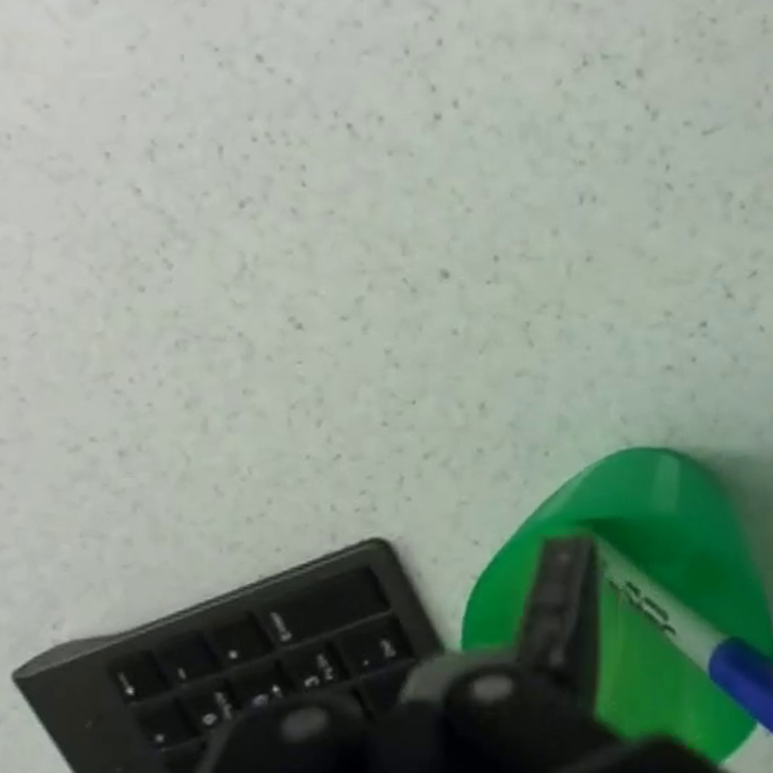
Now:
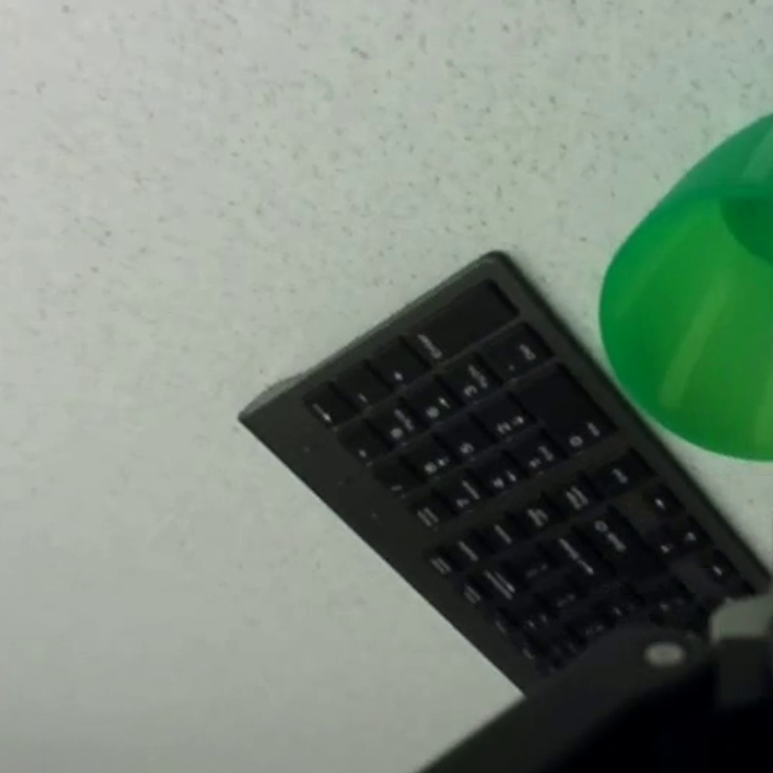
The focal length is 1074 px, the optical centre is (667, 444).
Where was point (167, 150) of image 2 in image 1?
[39, 375]
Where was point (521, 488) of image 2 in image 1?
out of view
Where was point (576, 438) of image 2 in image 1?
hidden
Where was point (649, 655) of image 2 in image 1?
on the gripper
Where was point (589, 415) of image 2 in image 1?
hidden
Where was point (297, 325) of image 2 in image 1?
[120, 581]
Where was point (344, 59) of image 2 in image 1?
[278, 328]
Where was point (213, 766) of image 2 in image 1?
out of view
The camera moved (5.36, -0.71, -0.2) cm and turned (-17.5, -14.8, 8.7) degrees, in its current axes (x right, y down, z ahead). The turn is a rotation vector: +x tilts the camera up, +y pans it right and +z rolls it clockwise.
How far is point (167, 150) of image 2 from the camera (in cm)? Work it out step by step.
Same point in image 1: (39, 375)
Lens distortion: small
Corrected for the turn = (39, 375) rotated by (17.5, 14.8, -8.7) degrees = (320, 128)
Shift in x = 320 − 167 = 153 px
Pixels from centre = 320 − 667 = -347 px
Depth = (focal length × move right − pixels from centre × move ahead) / shift = (1074 × 5.36 − (-347) × (-0.2)) / 153 = (5756.64 − 69.4) / 153 = 5687.24 / 153 = 37.2 cm
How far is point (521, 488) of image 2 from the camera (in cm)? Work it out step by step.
Same point in image 1: out of view, so can't triangulate
Estimated depth ≈ 42.0 cm
